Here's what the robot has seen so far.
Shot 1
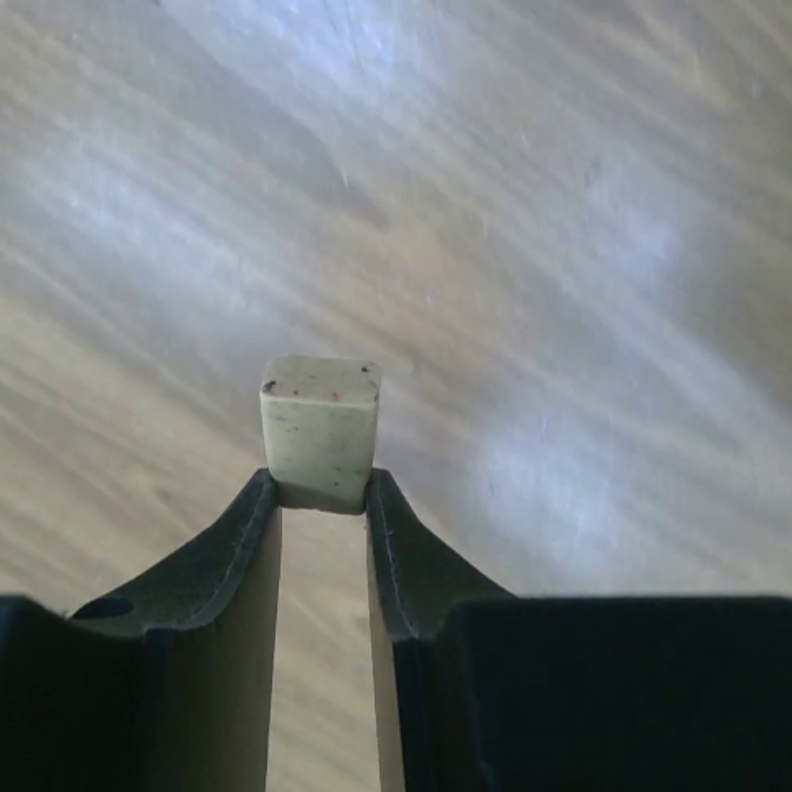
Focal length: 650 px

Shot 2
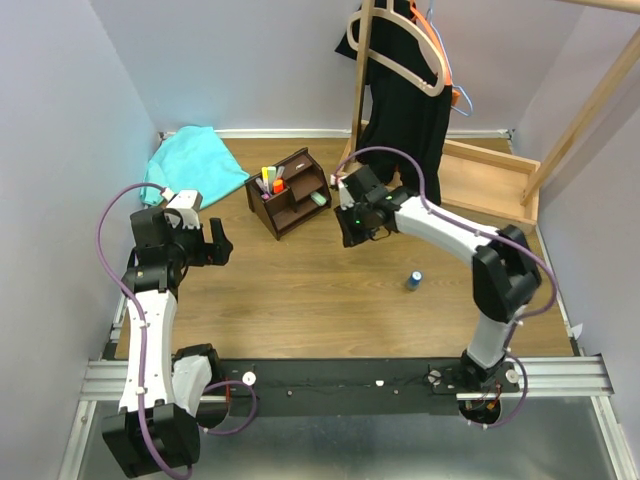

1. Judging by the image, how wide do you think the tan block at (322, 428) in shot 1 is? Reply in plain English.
It's about 2 cm across.
